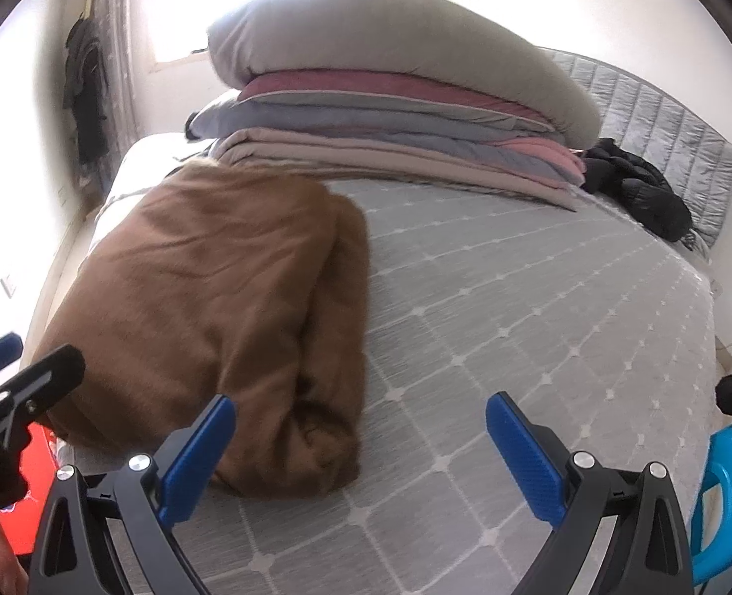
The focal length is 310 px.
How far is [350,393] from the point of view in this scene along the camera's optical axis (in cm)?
18.4

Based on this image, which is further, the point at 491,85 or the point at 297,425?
the point at 491,85

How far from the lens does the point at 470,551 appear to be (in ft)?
0.476

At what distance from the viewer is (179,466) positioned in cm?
6.4

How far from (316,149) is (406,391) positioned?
20.22 inches

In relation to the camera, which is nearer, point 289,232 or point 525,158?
point 289,232

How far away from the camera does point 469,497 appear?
17.6cm

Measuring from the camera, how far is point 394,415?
0.226 metres

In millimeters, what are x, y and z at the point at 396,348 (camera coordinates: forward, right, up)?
(276, 27, -46)

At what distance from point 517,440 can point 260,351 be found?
14.0cm

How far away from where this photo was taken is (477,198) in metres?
0.584

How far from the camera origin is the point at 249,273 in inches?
8.13

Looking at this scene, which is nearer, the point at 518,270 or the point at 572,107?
the point at 518,270

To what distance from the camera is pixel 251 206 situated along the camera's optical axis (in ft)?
0.834

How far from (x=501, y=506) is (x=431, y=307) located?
0.209 meters

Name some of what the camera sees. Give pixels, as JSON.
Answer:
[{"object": "blue stool", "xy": [723, 502]}]

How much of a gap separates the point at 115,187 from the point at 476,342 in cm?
82.8

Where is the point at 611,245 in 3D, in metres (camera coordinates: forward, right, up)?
(0.544, 0.571, 0.128)
